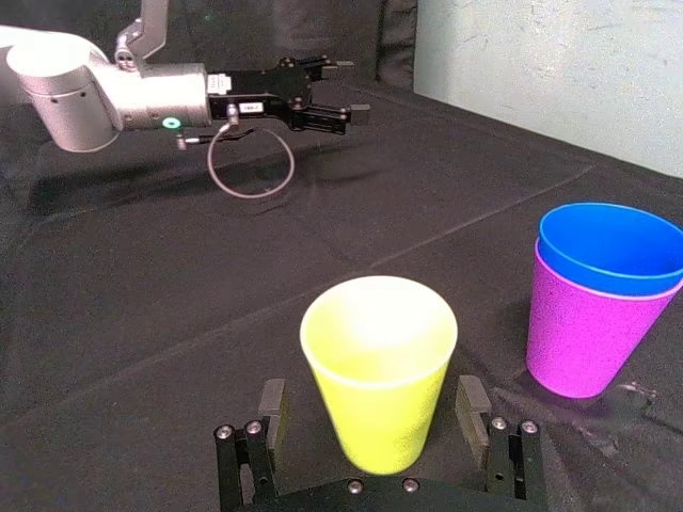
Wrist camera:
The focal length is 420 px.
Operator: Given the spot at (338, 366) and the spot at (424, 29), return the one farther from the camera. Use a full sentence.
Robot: Comparing how far the spot at (338, 366) and the spot at (424, 29) are from the camera, the farther is the spot at (424, 29).
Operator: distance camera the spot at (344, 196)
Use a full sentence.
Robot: The distance from the camera to the spot at (344, 196) is 0.441 meters.
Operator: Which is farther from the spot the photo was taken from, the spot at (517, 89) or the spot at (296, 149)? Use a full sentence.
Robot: Between the spot at (296, 149) and the spot at (517, 89), the one that lies farther from the camera is the spot at (517, 89).
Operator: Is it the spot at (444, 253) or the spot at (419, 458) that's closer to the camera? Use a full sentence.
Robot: Comparing how far the spot at (444, 253) and the spot at (419, 458) are from the camera, the nearer is the spot at (419, 458).
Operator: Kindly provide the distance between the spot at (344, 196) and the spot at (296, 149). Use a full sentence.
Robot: The direct distance between the spot at (344, 196) and the spot at (296, 149) works out to 0.155 meters.
